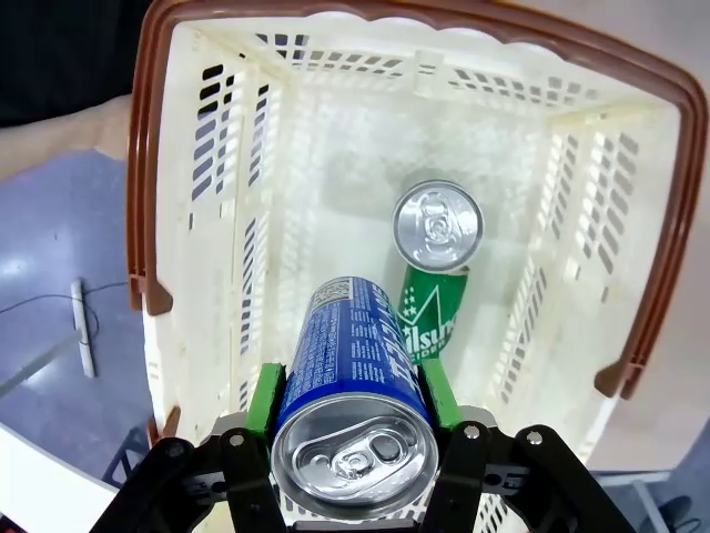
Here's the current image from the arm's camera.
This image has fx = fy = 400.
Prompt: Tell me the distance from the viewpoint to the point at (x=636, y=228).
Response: 16.5cm

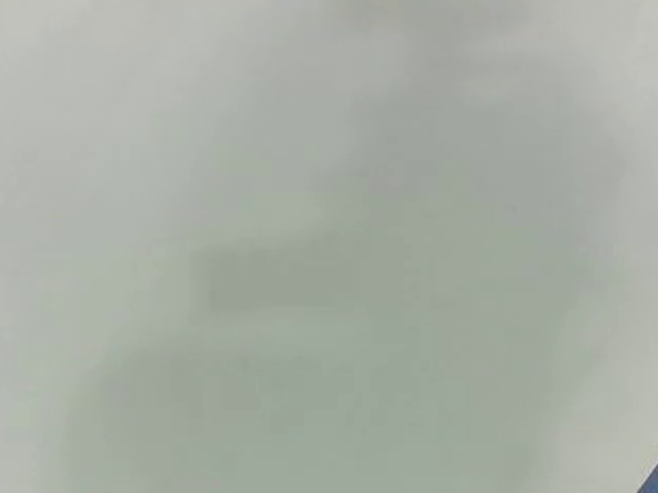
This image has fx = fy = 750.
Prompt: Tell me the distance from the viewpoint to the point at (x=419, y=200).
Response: 33.2cm

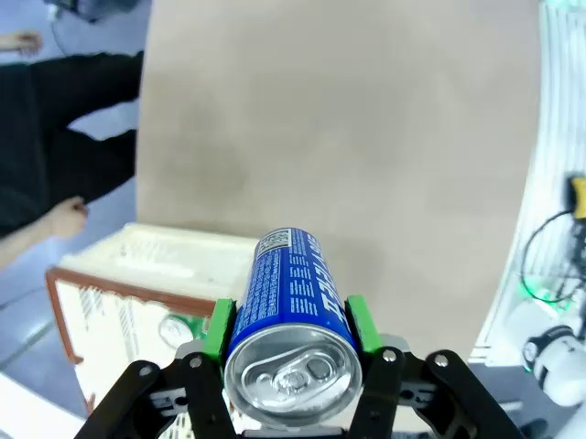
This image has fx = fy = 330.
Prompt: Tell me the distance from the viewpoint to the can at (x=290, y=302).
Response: 11.9cm

